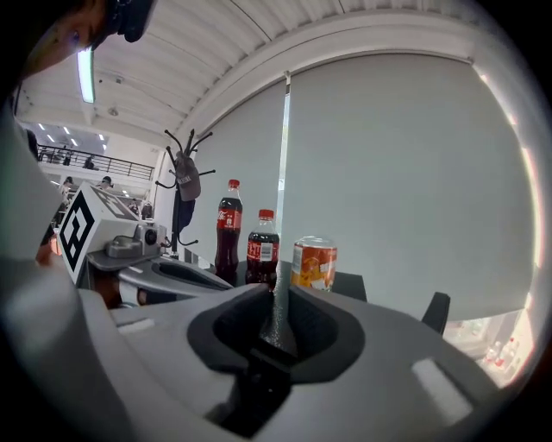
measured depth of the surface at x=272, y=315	170 mm
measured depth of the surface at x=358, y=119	550 mm
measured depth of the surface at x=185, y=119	1685 mm
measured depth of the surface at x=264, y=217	250 mm
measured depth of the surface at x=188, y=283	94 mm
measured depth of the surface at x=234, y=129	1193 mm
